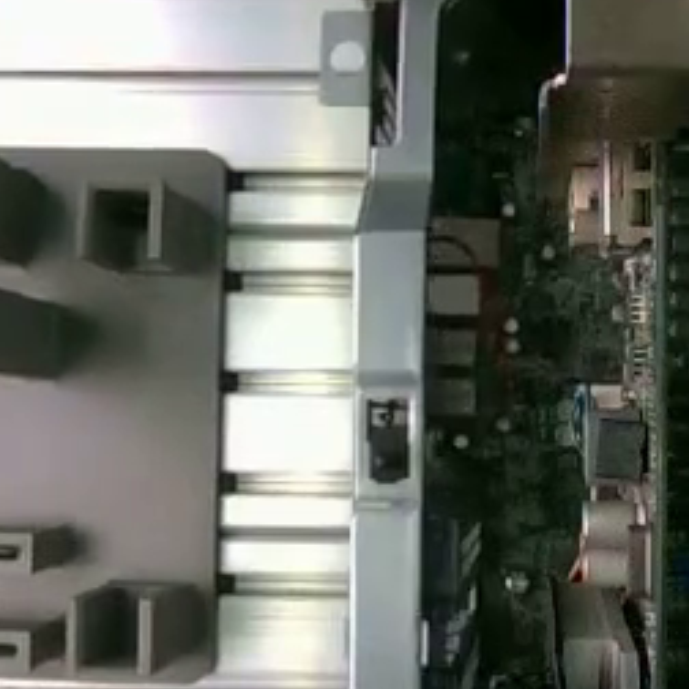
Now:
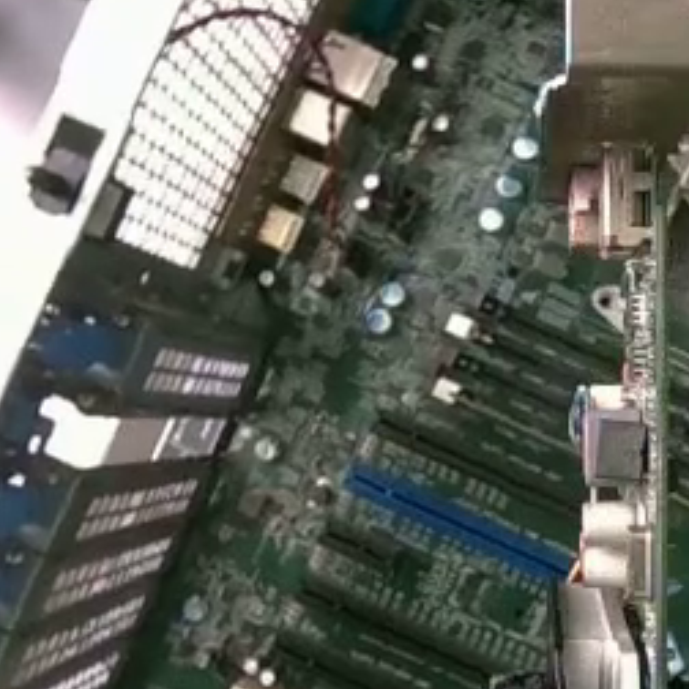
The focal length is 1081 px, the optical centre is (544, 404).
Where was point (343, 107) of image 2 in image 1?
[475, 278]
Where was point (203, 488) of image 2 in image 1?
[479, 636]
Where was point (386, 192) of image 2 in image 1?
[525, 328]
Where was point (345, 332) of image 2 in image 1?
[540, 457]
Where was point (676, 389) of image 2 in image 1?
out of view
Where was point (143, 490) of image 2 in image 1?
[467, 661]
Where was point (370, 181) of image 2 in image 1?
[511, 326]
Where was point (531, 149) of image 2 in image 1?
hidden
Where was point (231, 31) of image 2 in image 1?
hidden
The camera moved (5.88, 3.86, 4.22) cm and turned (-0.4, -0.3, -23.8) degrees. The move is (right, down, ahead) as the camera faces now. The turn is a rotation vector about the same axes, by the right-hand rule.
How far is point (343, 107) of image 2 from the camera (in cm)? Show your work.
In image 1: (475, 278)
Lens distortion: small
With the camera's turn undone = (475, 278) rotated by (0.4, 0.3, 23.8) degrees = (539, 255)
Parallax in x = 539 - 343 = 196 px
Pixels from centre = 539 - 544 = -5 px
Depth = (focal length * move right - pixels from centre * move ahead) / parallax = (1081 * 5.88 - (-5) * 4.22) / 196 = (6356.28 - (-21.1)) / 196 = 6377.38 / 196 = 32.5 cm
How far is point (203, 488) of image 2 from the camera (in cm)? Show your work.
In image 1: (479, 636)
Lens distortion: small
With the camera's turn undone = (479, 636) rotated by (0.4, 0.3, 23.8) degrees = (398, 584)
Parallax in x = 398 - 203 = 195 px
Pixels from centre = 398 - 544 = -146 px
Depth = (focal length * move right - pixels from centre * move ahead) / parallax = (1081 * 5.88 - (-146) * 4.22) / 195 = (6356.28 - (-616.12)) / 195 = 6972.4 / 195 = 35.8 cm
